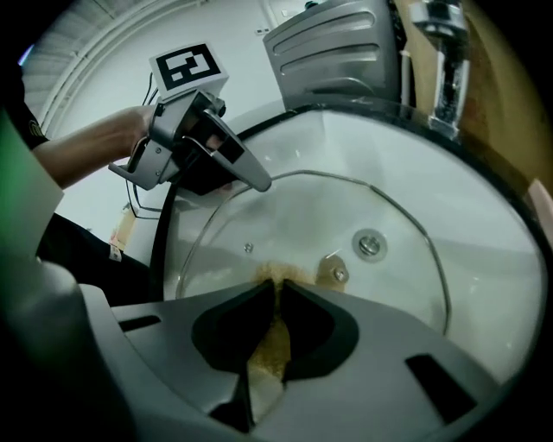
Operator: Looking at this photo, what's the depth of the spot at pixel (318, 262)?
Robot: 17.9 centimetres.
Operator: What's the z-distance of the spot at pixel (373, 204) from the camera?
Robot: 21.0 centimetres or so.
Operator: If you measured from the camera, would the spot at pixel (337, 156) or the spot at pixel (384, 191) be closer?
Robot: That would be the spot at pixel (384, 191).
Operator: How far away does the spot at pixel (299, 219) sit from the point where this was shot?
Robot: I'd estimate 21.4 centimetres.
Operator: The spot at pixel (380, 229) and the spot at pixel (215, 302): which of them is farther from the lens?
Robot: The spot at pixel (380, 229) is further away.
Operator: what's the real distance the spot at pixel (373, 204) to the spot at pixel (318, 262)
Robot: They're about 15.2 centimetres apart.
